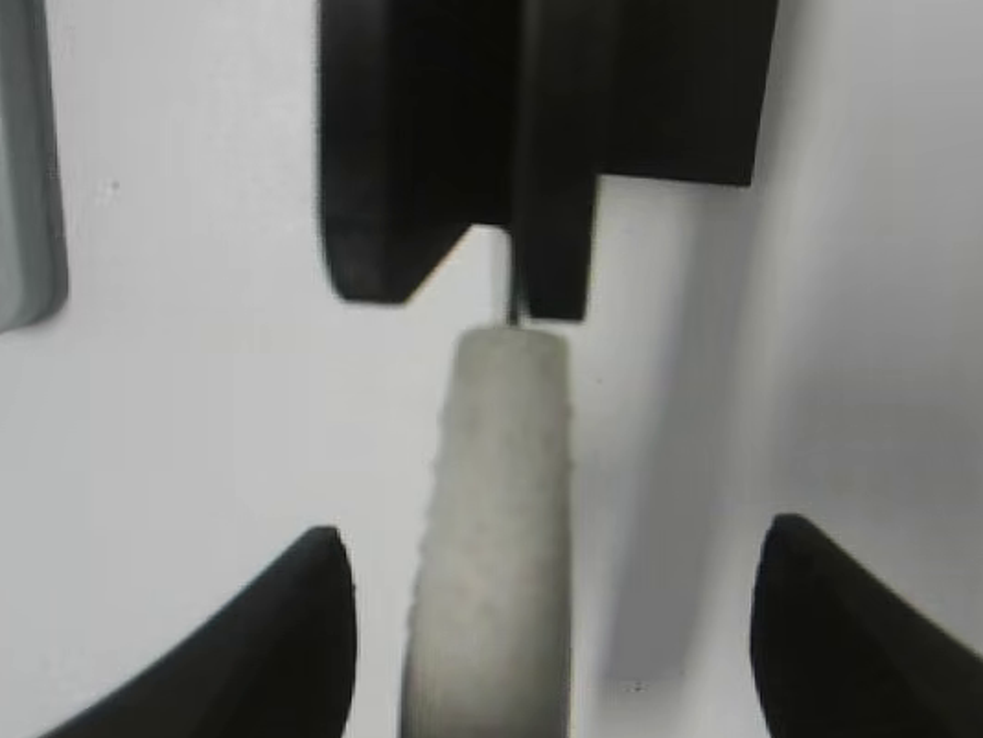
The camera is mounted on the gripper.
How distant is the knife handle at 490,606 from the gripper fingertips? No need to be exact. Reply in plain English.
It measures 44 mm.

